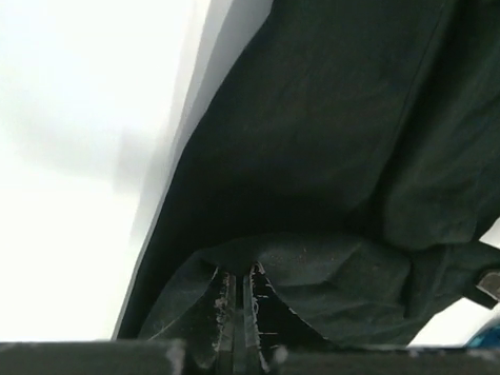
<question>Should you shift left or right to be lined up with the black cloth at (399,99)?</question>
<answer>right</answer>
<question>Tell me how much farther the gripper must advance to line up with the black cloth. (in m)</question>
<answer>around 0.065 m</answer>
